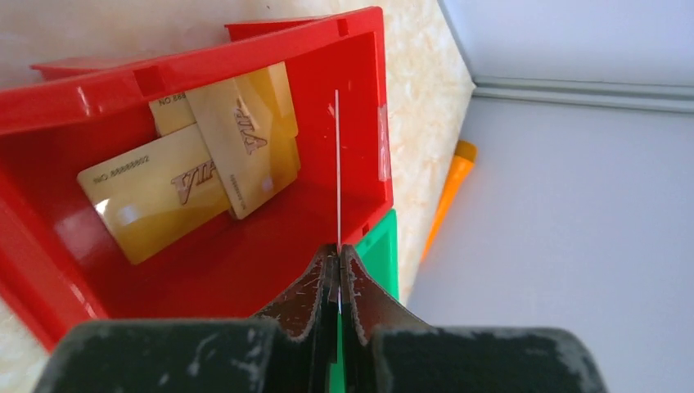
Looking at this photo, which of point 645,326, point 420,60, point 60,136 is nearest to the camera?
point 60,136

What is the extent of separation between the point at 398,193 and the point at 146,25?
0.312 meters

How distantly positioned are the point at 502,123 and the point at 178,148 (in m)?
0.535

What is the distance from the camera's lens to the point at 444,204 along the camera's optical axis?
591 millimetres

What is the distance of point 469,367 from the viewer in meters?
0.031

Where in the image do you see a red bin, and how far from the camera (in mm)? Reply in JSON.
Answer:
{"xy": [246, 255], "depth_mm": 198}

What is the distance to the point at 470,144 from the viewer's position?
58.1 cm

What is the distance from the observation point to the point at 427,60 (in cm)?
40.3

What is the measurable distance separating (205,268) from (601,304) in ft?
1.658

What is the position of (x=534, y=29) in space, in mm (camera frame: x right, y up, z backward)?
(228, 206, -425)

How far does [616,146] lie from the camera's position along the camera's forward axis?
0.488 metres

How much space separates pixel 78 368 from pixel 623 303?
58.0 cm

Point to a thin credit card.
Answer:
[337,164]

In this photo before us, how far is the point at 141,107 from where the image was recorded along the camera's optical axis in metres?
0.161

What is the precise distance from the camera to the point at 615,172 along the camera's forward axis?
0.483 m

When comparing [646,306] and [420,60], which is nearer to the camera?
[420,60]

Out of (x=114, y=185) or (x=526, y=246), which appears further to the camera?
(x=526, y=246)

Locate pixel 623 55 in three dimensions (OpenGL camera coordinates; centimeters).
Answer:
(33.2, 17.2, -42.0)

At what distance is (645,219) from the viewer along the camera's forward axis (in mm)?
457
